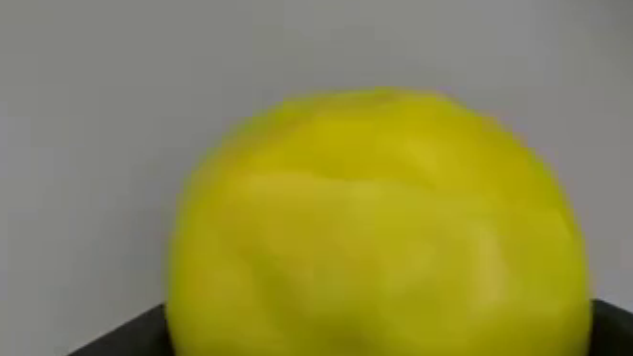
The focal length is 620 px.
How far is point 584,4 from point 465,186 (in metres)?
0.099

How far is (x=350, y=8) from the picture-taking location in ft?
0.501

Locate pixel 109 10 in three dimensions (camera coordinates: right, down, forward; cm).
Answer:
(-4.7, -3.8, 14.5)

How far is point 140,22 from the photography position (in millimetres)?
146

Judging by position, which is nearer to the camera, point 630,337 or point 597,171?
point 630,337

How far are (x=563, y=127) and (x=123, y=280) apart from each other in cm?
11.9

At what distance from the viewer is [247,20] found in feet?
0.491

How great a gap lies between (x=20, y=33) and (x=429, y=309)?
4.51 inches

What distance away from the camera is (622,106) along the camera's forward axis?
0.165m

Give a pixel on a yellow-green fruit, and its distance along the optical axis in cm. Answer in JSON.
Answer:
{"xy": [375, 293], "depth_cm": 8.0}

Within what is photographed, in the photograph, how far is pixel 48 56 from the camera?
5.67 inches

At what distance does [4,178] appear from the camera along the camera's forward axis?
145 mm

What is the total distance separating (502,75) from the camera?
0.523 feet

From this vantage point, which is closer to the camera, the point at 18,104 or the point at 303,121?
the point at 303,121

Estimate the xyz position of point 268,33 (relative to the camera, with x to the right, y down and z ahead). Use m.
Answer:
(-0.011, -0.034, 0.151)

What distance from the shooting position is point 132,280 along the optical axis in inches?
5.92

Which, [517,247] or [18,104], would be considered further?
[18,104]

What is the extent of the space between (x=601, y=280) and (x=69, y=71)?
14.7cm
